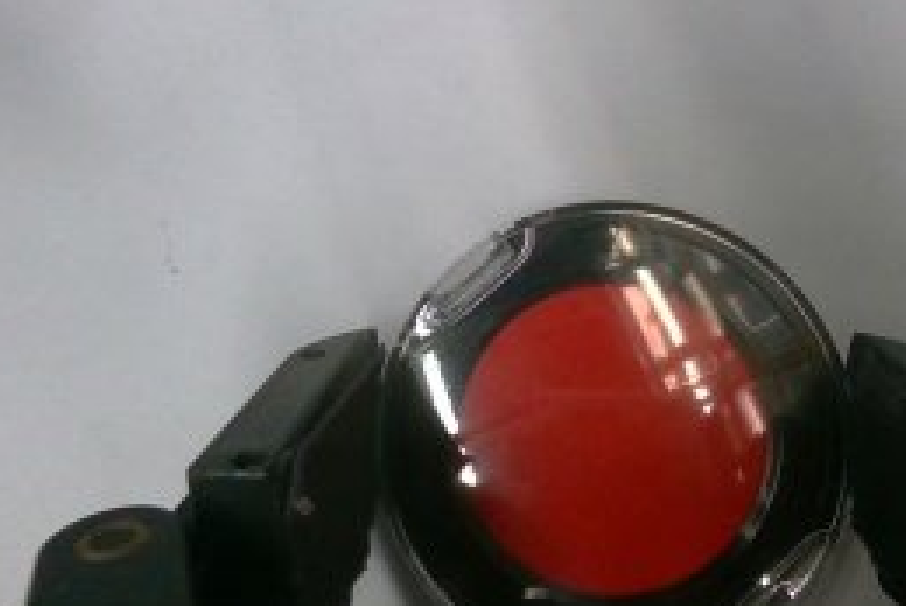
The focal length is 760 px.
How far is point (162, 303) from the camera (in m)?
0.113
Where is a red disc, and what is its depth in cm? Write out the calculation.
Location: (610, 415)
Edges: (612, 285), (612, 593)
Apparent size = 593 - 285 = 308 px
Physical size ≈ 3.4 cm
Distance from the camera = focal length × physical size / apparent size = 760 × 3.4 / 308 = 8.4 cm
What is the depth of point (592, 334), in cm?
8.7
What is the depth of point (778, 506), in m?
0.084
